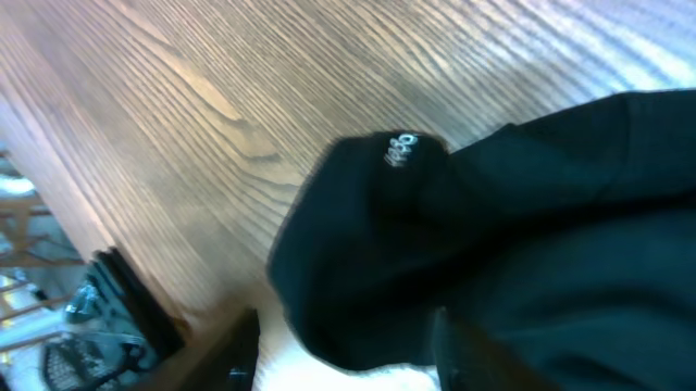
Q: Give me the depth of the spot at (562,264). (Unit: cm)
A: 16.0 centimeters
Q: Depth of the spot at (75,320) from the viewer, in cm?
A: 35.2 centimeters
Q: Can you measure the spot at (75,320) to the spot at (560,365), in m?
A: 0.421 meters
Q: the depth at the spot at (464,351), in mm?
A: 68 millimeters
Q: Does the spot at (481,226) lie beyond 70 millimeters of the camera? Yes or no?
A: yes
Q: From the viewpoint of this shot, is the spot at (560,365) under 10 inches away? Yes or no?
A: yes
